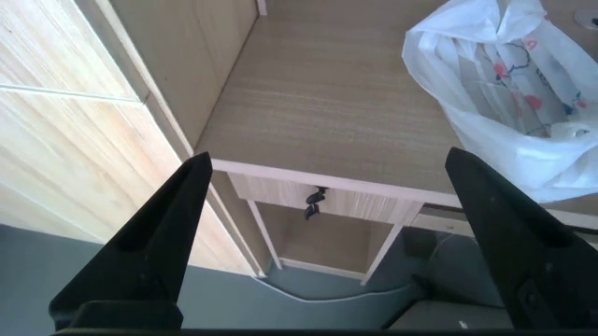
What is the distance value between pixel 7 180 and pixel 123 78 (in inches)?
19.57

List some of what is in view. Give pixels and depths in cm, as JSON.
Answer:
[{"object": "bag", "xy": [505, 84], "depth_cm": 43.6}]

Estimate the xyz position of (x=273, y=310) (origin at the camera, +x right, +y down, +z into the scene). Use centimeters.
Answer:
(-8.1, 41.9, 92.6)

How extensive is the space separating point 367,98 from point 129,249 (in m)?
0.399

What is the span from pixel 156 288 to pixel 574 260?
0.104m

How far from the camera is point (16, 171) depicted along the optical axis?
516mm

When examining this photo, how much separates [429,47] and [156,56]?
1.233ft

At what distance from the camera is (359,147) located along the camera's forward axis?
390mm

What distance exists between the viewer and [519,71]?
1.443 ft

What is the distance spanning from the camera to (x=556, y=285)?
6.9 centimetres

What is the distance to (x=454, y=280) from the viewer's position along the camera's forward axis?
0.947 m

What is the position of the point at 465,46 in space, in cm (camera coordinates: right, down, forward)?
(25.4, -19.5, 46.5)

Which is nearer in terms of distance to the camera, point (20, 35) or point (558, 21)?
point (20, 35)

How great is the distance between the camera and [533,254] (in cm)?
7.6

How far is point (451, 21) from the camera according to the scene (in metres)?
0.422

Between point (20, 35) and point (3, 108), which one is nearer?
point (20, 35)

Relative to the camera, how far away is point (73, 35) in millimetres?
242

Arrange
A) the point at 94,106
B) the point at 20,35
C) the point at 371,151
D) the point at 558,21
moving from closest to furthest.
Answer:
the point at 20,35 → the point at 94,106 → the point at 371,151 → the point at 558,21
